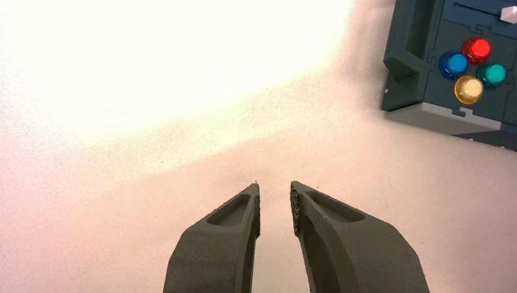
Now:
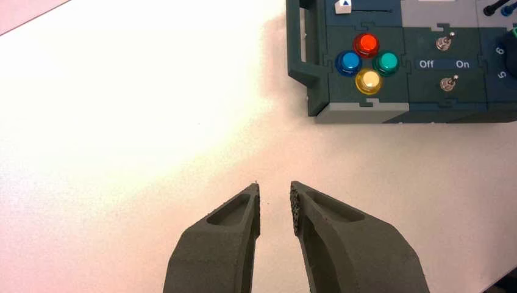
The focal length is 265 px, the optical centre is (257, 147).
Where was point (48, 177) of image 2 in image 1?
[97, 107]
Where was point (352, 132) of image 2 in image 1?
[417, 137]
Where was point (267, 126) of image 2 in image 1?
[335, 109]
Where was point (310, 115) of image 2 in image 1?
[382, 108]
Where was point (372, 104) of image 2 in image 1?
[464, 114]
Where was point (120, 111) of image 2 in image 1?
[186, 55]
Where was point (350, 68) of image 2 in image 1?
[453, 70]
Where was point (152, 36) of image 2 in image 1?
out of view
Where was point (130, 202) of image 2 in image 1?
[179, 153]
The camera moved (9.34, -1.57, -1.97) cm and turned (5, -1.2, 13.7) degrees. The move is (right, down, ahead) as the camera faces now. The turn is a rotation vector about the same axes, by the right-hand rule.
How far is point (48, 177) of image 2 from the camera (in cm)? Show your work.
In image 1: (97, 107)
Lens distortion: small
With the camera's turn undone = (97, 107) rotated by (-5, 1.2, -13.7) degrees = (103, 168)
Shift in x = 103 - 48 = 55 px
Pixels from centre = 103 - 257 = -154 px
Depth = (focal length · move right - pixels from centre · move ahead) / shift = (265 · 9.34 - (-154) · (-1.97)) / 55 = (2475.1 - 303.38) / 55 = 2171.72 / 55 = 39.5 cm
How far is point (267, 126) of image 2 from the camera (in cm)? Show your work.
In image 1: (335, 109)
Lens distortion: small
With the camera's turn undone = (335, 109) rotated by (-5, 1.2, -13.7) degrees = (332, 114)
Shift in x = 332 - 267 = 65 px
Pixels from centre = 332 - 257 = 75 px
Depth = (focal length · move right - pixels from centre · move ahead) / shift = (265 · 9.34 - 75 · (-1.97)) / 65 = (2475.1 - (-147.75)) / 65 = 2622.85 / 65 = 40.4 cm
